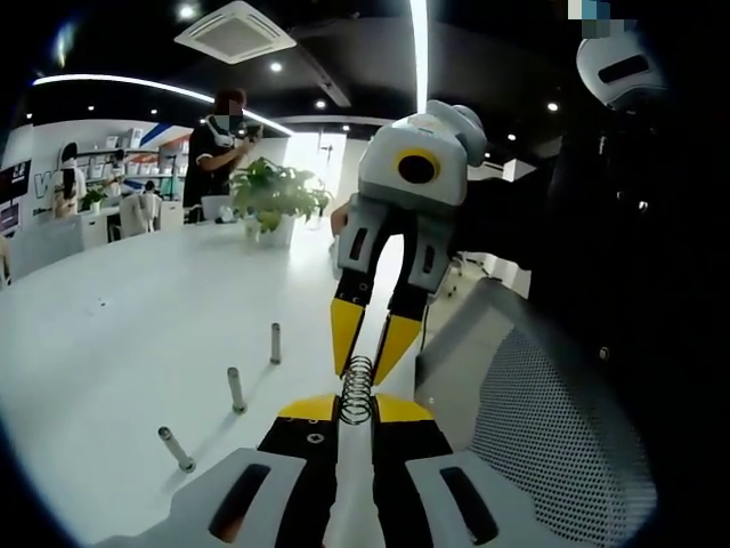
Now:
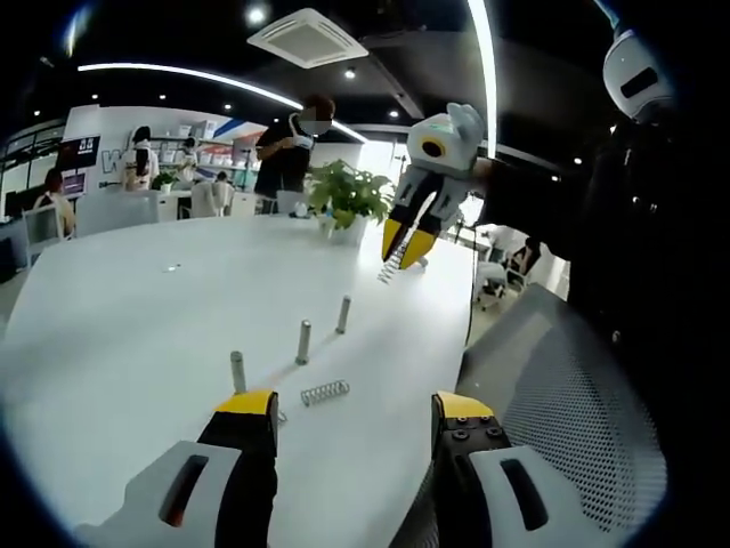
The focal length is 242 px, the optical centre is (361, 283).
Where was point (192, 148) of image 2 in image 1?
[120, 161]
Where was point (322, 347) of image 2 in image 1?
[259, 383]
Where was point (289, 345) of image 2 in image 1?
[224, 386]
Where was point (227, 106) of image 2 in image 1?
[153, 111]
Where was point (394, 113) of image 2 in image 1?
[320, 103]
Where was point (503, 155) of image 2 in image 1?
hidden
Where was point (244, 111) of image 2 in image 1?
[170, 114]
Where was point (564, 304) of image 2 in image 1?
[525, 303]
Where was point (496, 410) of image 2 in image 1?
[464, 422]
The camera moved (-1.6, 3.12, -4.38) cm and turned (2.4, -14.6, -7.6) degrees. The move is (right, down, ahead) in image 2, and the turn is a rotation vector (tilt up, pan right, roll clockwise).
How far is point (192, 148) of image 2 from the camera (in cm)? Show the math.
Match in image 1: (120, 161)
Lens distortion: too large to triangulate
Depth by eye ≈ 342.7 cm
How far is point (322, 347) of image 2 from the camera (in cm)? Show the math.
Match in image 1: (259, 383)
Lens distortion: too large to triangulate
Depth by eye ≈ 32.1 cm
